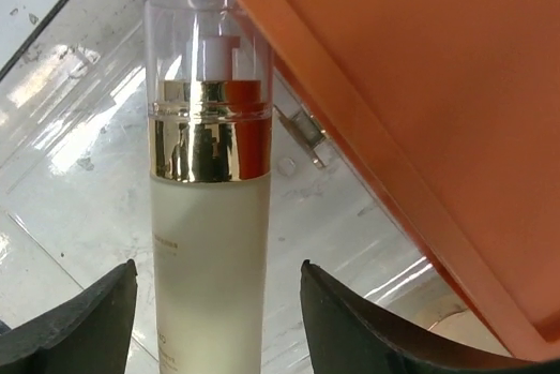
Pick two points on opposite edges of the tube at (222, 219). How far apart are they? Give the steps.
Actual span ≈ 4.0 cm
Edge pixels: (152, 222), (268, 218)
Apparent span = sqrt((268 - 152)^2 + (222 - 218)^2) = 116 px
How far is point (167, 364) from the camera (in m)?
0.163
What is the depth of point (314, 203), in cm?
25.4
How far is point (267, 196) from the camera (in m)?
0.148
